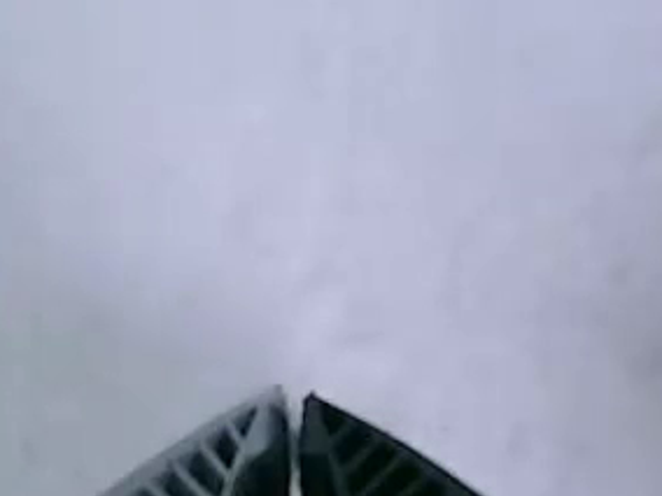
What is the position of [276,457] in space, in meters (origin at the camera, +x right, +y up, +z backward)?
(-0.006, -0.024, -0.121)

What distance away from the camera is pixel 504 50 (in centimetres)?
22.3

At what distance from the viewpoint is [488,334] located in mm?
200

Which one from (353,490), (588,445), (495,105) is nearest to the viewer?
(353,490)

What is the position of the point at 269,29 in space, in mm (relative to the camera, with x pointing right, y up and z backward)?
(-14, 49, -232)

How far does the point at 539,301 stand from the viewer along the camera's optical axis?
201 mm

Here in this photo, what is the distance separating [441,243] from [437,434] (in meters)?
0.038

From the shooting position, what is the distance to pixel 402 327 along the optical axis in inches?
7.96

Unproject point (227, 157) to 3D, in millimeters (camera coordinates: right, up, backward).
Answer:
(-22, 19, -221)

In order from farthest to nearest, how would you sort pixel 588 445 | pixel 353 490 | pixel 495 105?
pixel 495 105 > pixel 588 445 > pixel 353 490

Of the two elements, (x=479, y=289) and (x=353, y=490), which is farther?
(x=479, y=289)

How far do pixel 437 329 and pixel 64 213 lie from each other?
3.23 inches

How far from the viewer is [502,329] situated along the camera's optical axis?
20.0cm

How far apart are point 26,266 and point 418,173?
0.083m

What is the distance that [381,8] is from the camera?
23.1cm

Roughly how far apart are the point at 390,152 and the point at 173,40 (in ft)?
0.187

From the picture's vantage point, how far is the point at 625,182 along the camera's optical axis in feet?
0.681

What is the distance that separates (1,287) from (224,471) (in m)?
0.120

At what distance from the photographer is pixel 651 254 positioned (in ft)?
0.661

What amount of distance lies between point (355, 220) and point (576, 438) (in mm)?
60

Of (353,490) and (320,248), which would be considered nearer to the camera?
(353,490)

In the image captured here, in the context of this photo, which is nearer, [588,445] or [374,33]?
[588,445]

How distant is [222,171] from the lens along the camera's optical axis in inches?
8.66
